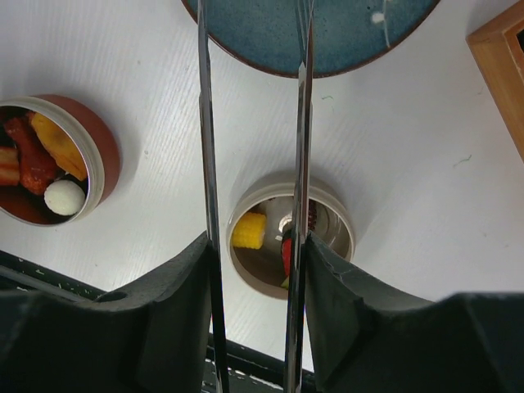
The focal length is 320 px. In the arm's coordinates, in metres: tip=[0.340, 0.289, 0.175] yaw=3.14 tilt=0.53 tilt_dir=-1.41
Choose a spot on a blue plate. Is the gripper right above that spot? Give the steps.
Blue plate: at (355, 30)
Going straight down, the gripper lands at: (275, 153)
Offset right in the picture ≈ 0.060 m
Offset up in the picture ≈ 0.100 m
Picture right, in the arm's axes = (cos(yaw), sin(yaw)) = (cos(3.14), sin(3.14)) = (-1.000, 0.002)
Picture up, in the arm's axes = (-sin(yaw), cos(yaw)) = (-0.002, -1.000)
Move = offset right × picture right + offset up × picture up = 0.060 × (-1.000, 0.002) + 0.100 × (-0.002, -1.000) = (-0.060, -0.100) m
Target = tip + move = (0.340, 0.289) + (-0.060, -0.100) = (0.280, 0.189) m
Length of the move = √((-0.060)² + (-0.100)²) = 0.117 m
Lined up (within 0.02 m)? 0.117 ≥ 0.02, so no
